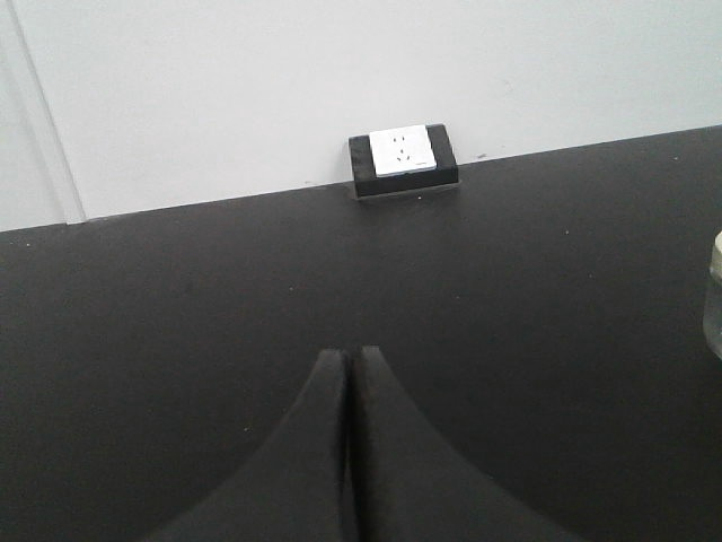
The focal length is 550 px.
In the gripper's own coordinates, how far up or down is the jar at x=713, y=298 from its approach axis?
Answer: 103 mm down
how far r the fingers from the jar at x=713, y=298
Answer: 361 mm
